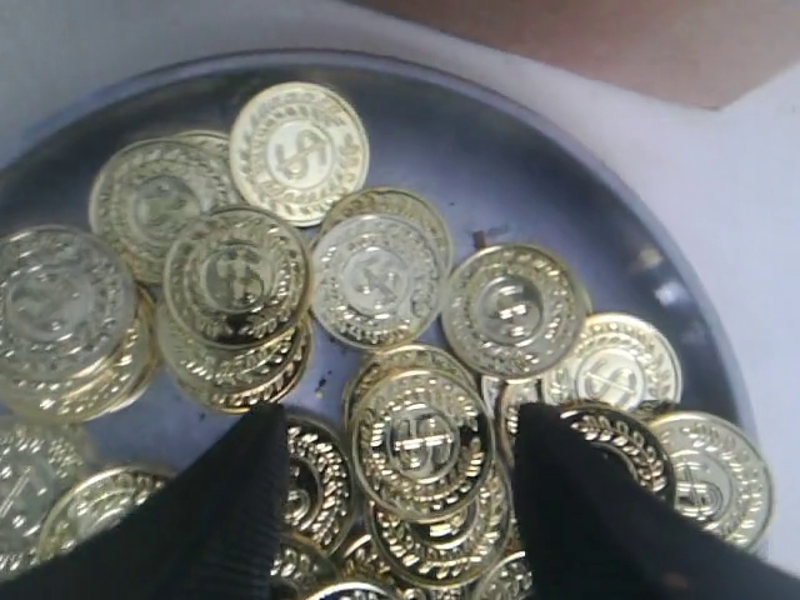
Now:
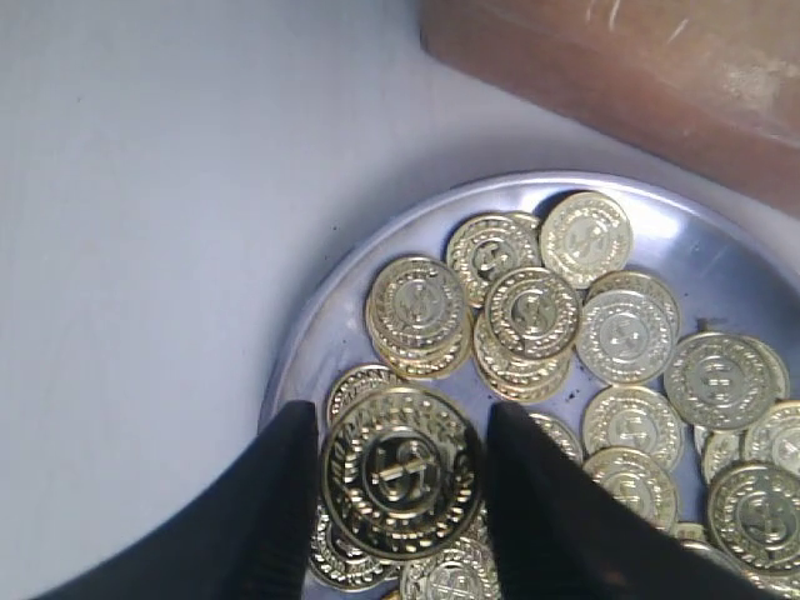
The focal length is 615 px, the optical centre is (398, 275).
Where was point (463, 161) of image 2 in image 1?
[101, 69]
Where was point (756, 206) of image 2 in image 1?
[525, 68]
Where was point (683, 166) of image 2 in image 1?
[420, 29]
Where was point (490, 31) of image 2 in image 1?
out of view
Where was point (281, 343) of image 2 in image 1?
out of view
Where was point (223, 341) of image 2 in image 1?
out of view
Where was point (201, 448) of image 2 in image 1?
out of view
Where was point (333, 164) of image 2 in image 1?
out of view
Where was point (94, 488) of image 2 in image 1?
out of view
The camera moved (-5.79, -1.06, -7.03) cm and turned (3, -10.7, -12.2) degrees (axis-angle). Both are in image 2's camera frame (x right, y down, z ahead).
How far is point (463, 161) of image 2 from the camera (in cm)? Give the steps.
Match in image 1: (101, 69)
Lens distortion: small
Without the rotation = (101, 69) rotated by (-3, 10.7, 12.2) degrees = (277, 74)
Shift in x = 277 − 463 = -186 px
Pixels from centre = 277 − 398 = -121 px
Depth = (focal length × move right − pixels from centre × move ahead) ÷ shift = (615 × (-5.79) − (-121) × (-7.03)) ÷ (-186) = (-3560.85 − 850.63) ÷ (-186) = -4411.48 ÷ (-186) = 23.7 cm
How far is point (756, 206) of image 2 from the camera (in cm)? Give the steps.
Match in image 1: (525, 68)
Lens distortion: small
Without the rotation = (525, 68) rotated by (-3, 10.7, 12.2) degrees = (688, 136)
Shift in y = 136 − 206 = -70 px
Pixels from centre = 136 − 275 = -139 px
Depth = (focal length × move down − pixels from centre × move ahead) ÷ shift = (615 × (-1.06) − (-139) × (-7.03)) ÷ (-70) = (-651.9 − 977.17) ÷ (-70) = -1629.07 ÷ (-70) = 23.3 cm
